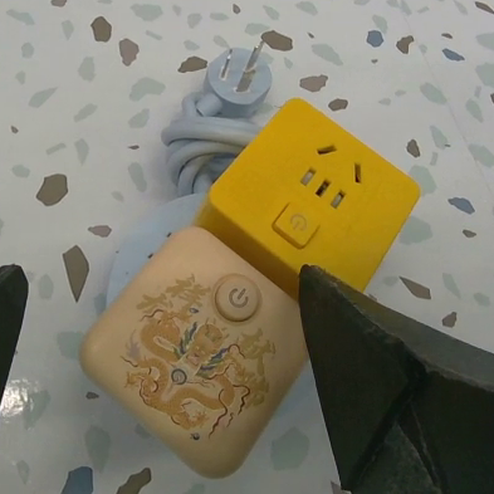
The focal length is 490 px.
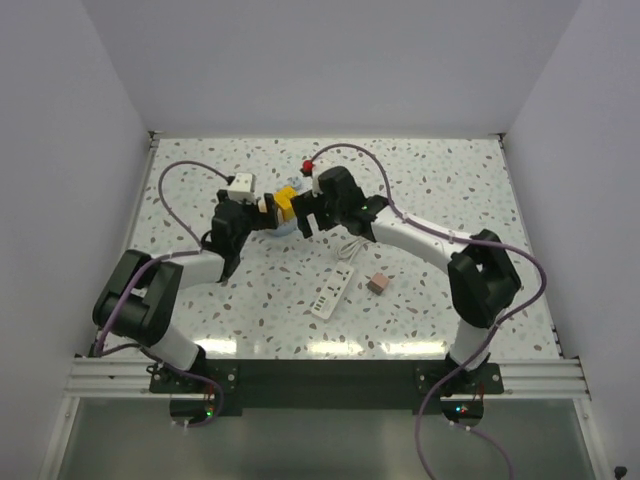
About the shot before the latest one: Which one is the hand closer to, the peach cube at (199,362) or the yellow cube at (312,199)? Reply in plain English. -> Nearer: the peach cube
